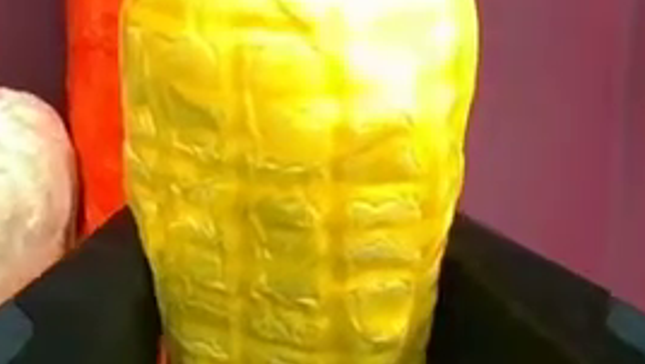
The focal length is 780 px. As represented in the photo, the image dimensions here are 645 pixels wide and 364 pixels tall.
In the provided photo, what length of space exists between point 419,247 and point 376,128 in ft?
0.05

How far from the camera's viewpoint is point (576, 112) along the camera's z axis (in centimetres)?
19.5

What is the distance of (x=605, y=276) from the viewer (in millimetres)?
195

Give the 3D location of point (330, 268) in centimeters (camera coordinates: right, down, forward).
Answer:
(0.1, 0.9, 8.1)

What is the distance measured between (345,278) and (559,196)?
0.406ft

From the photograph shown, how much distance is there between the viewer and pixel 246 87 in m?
0.07

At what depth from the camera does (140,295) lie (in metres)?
0.08

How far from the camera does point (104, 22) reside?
0.442ft

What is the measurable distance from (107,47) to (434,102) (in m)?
0.08

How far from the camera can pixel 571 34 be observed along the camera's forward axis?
19.4 centimetres

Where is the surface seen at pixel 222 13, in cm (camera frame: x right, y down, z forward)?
(-0.9, -1.6, 7.2)

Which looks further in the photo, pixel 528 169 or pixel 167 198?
pixel 528 169

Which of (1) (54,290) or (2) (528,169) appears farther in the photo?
(2) (528,169)

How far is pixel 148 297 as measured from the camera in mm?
89

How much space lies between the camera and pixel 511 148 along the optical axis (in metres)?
0.19

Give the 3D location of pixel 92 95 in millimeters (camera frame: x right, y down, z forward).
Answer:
(-41, -15, 135)

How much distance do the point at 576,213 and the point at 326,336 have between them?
12.5 cm

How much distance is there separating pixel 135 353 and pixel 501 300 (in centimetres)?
3.8

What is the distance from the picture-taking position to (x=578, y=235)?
0.19 m

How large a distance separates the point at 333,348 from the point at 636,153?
131 millimetres
